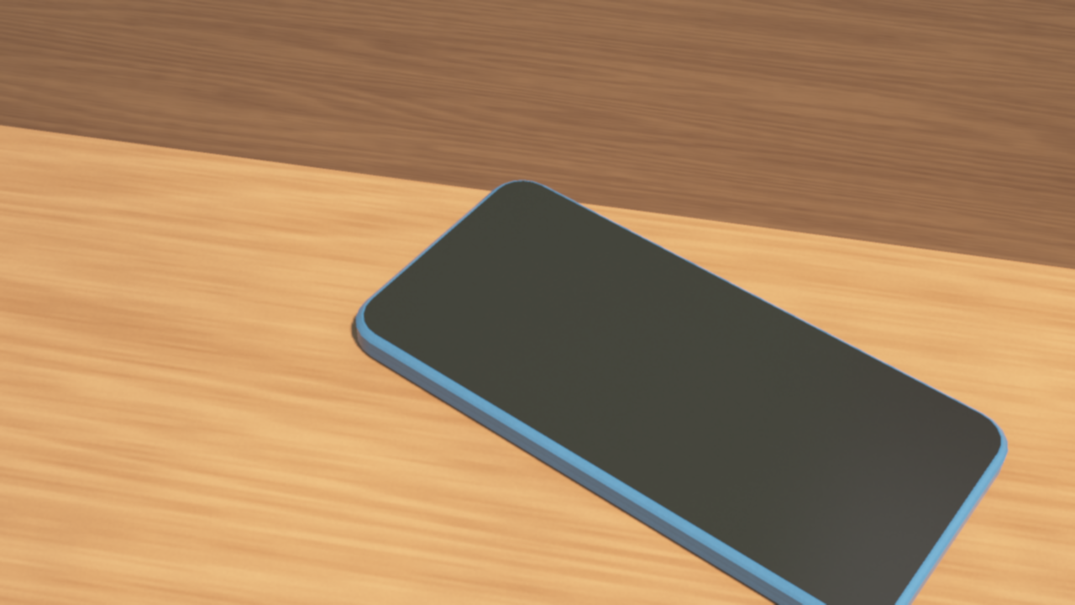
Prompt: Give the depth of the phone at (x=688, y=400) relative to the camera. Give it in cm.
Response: 36.7 cm

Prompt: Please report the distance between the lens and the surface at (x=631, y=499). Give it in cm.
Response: 34.8 cm

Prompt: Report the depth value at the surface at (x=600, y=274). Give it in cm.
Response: 39.5 cm

